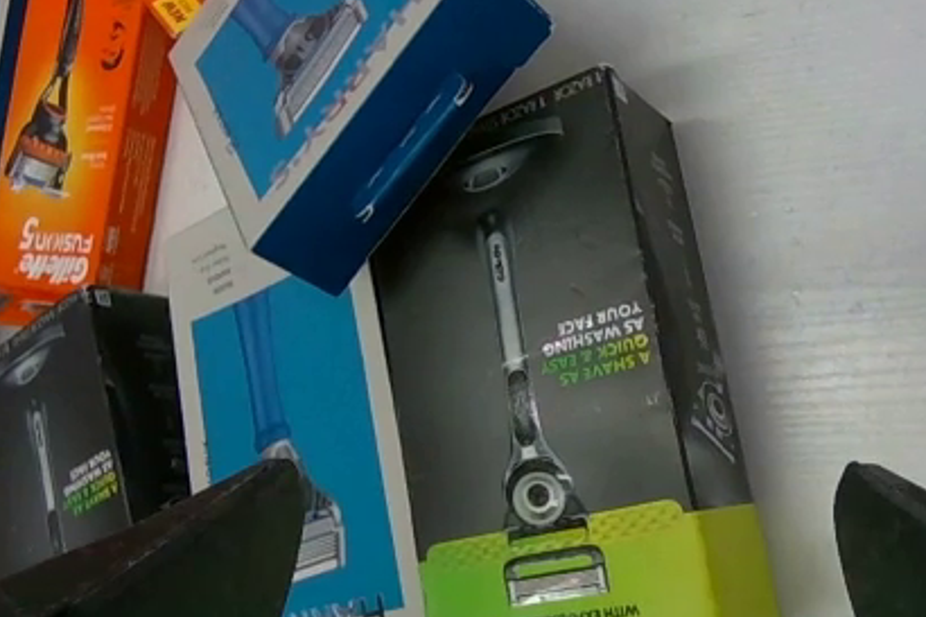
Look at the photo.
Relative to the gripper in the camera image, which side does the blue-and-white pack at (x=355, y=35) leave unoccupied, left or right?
Right.
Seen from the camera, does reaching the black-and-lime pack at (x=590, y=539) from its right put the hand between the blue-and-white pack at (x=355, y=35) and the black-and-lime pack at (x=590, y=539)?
No.
